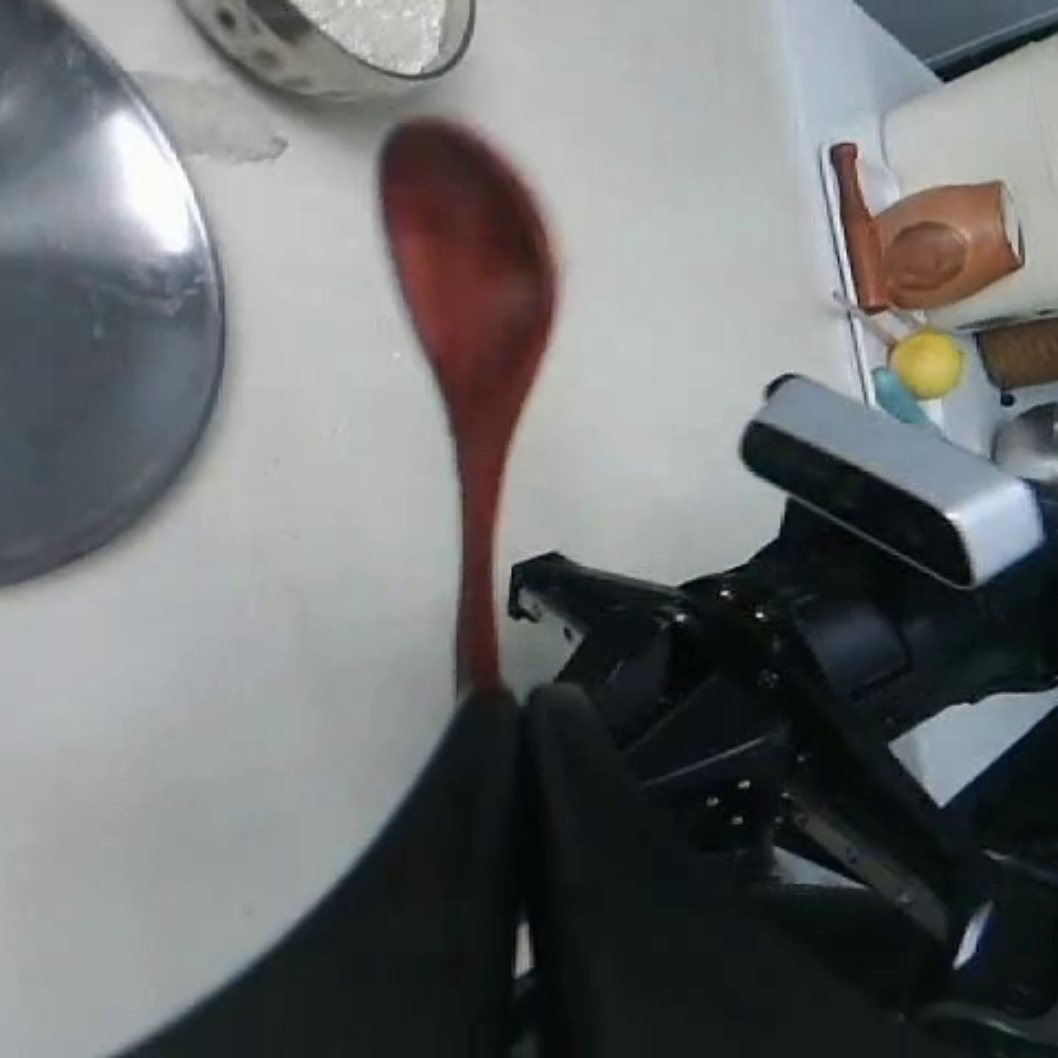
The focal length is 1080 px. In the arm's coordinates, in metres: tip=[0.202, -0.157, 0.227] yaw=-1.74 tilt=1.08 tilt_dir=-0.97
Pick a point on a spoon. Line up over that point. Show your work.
Spoon: pixel (474, 303)
Where the gripper would land: left of the picture
Gap right in the picture ~ 0.266 m
Gap up in the picture ~ 0.230 m
Picture right, in the arm's axes = (cos(yaw), sin(yaw)) = (cos(-1.74), sin(-1.74)) = (-0.168, -0.986)
Picture up, in the arm's axes = (-sin(yaw), cos(yaw)) = (0.986, -0.168)
Move = gap right * picture right + gap up * picture up = 0.266 * (-0.168, -0.986) + 0.230 * (0.986, -0.168) = (0.182, -0.301) m
Goal = tip + move = (0.202, -0.157) + (0.182, -0.301) = (0.384, -0.458) m
Distance to move = sqrt(0.182**2 + (-0.301)**2) = 0.352 m
Lined up before the move (within 0.02 m)? 0.352 >= 0.02, so no
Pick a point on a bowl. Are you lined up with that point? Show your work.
Bowl: pixel (274, 38)
Where the gripper would land: left of the picture
Gap right in the picture ~ 0.104 m
Gap up in the picture ~ 0.253 m
Picture right, in the arm's axes = (cos(yaw), sin(yaw)) = (cos(-1.74), sin(-1.74)) = (-0.168, -0.986)
Picture up, in the arm's axes = (-sin(yaw), cos(yaw)) = (0.986, -0.168)
Move = gap right * picture right + gap up * picture up = 0.104 * (-0.168, -0.986) + 0.253 * (0.986, -0.168) = (0.232, -0.145) m
Goal = tip + move = (0.202, -0.157) + (0.232, -0.145) = (0.434, -0.302) m
Distance to move = sqrt(0.232**2 + (-0.145)**2) = 0.274 m
Lined up (within 0.02 m)? 0.274 >= 0.02, so no
